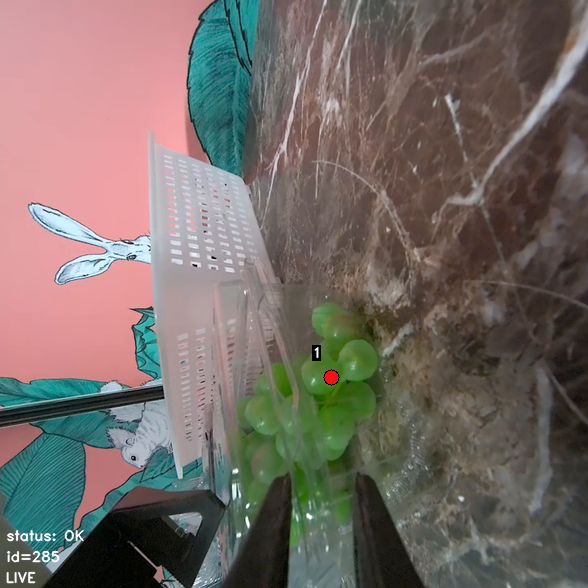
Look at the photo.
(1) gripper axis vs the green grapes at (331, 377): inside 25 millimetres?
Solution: yep
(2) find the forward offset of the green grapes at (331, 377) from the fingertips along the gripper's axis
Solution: 62 millimetres
